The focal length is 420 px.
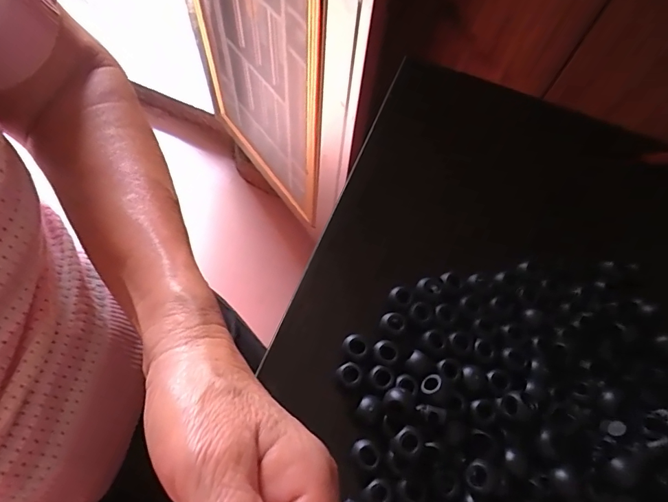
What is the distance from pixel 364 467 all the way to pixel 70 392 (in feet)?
0.65

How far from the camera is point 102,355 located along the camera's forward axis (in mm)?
295

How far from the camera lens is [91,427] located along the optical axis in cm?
28.1

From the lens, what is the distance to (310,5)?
19.19 inches

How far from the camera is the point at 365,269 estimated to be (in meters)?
0.70

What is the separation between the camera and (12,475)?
0.793 ft

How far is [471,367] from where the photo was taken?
224mm

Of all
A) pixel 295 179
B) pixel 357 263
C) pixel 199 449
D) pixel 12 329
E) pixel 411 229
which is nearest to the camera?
pixel 199 449

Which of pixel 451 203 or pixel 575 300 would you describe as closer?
pixel 575 300

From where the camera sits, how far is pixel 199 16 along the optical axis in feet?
2.63

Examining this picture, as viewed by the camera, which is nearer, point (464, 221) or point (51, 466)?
point (51, 466)

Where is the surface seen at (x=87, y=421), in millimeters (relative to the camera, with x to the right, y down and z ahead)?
(-163, 113, 279)

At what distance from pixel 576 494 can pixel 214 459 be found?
0.542ft

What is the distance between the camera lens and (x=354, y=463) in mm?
200

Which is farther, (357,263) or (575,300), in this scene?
(357,263)

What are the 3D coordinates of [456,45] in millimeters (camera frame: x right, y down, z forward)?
(151, -253, 517)

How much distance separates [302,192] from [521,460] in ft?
2.31

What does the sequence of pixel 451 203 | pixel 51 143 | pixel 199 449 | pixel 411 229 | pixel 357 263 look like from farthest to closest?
pixel 357 263 > pixel 411 229 > pixel 451 203 > pixel 51 143 > pixel 199 449

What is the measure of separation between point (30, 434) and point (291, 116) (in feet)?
1.91

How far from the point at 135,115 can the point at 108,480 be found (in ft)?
0.82

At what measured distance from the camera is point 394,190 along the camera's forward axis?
0.56 metres

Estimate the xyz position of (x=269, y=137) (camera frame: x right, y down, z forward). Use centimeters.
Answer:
(-13.4, -23.4, 86.5)

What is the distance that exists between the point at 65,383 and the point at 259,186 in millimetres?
903
